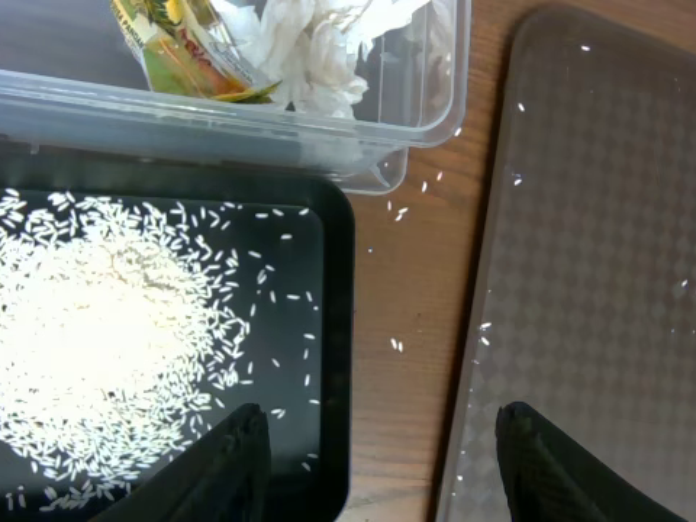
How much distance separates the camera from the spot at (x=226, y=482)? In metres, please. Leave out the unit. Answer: 0.074
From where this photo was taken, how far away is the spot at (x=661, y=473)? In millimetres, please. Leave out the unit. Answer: 330
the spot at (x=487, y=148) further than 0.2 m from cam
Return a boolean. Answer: true
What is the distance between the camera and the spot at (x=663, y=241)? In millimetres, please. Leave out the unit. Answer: 340
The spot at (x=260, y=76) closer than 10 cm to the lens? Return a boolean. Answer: false
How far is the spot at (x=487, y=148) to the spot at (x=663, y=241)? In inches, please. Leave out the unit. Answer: 6.2
